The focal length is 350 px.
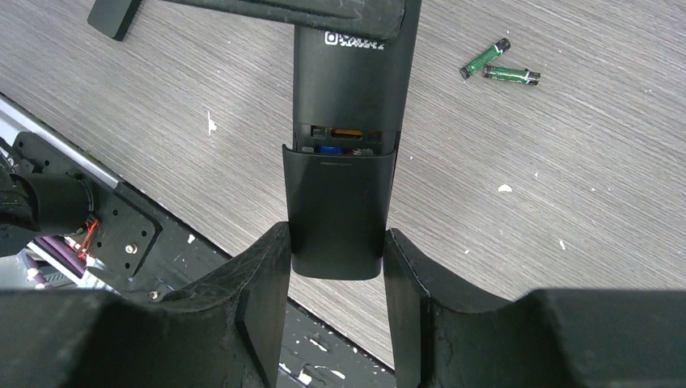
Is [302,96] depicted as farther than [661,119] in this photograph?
No

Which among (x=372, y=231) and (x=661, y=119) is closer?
(x=372, y=231)

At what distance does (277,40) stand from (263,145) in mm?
100

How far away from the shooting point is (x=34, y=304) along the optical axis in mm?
33

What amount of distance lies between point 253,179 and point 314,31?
0.821 ft

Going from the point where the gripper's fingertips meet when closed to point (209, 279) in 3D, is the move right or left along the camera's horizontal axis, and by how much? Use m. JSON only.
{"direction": "left", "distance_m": 0.031}

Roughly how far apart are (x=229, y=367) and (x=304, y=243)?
0.239ft

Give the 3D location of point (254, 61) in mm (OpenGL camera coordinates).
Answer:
(-87, 129, -335)

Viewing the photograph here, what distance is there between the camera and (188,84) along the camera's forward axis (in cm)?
35.0

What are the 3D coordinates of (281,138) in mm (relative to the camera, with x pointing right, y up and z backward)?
(-60, 54, -333)

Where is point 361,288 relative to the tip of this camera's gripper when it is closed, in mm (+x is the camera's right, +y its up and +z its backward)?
(18, -69, -173)

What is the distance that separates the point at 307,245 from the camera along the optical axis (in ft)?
0.458

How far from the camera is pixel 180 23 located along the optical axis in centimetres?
34.9

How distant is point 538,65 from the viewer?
0.945 ft

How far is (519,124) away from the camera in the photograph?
0.292 m

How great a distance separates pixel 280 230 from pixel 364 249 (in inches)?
1.33

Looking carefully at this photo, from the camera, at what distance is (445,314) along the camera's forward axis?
0.061 metres

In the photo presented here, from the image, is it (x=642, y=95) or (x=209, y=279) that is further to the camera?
(x=642, y=95)

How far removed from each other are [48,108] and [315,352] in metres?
0.392

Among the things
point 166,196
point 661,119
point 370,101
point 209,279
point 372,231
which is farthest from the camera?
point 166,196

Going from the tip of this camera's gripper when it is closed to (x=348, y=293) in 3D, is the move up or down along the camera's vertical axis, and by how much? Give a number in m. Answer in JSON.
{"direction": "down", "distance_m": 0.074}

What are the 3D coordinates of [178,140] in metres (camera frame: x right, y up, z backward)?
(-0.169, 0.056, -0.354)

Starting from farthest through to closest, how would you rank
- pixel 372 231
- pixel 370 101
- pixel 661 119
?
pixel 661 119 > pixel 372 231 > pixel 370 101

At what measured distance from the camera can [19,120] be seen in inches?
15.38

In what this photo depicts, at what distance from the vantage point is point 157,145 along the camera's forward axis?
14.14 inches

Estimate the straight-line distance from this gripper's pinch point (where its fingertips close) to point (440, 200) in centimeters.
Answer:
18.0

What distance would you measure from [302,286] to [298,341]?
5.4cm
